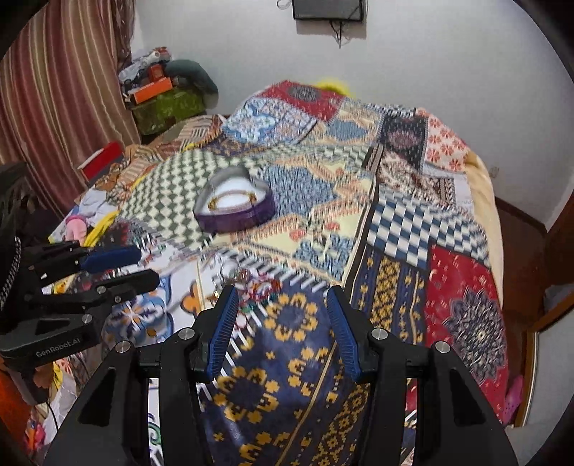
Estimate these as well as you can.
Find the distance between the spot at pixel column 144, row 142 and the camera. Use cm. 149.8 cm
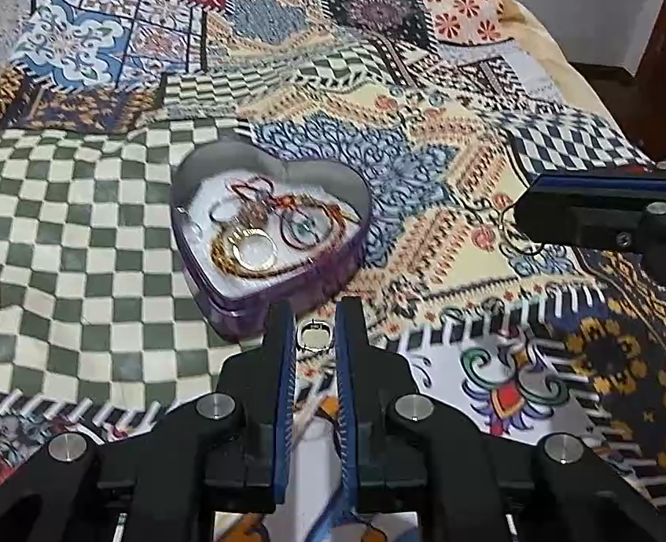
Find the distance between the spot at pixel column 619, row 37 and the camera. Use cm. 172.9 cm
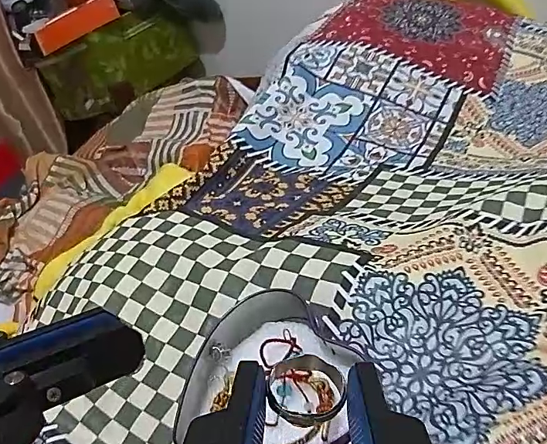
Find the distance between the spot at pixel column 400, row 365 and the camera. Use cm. 23.1 cm
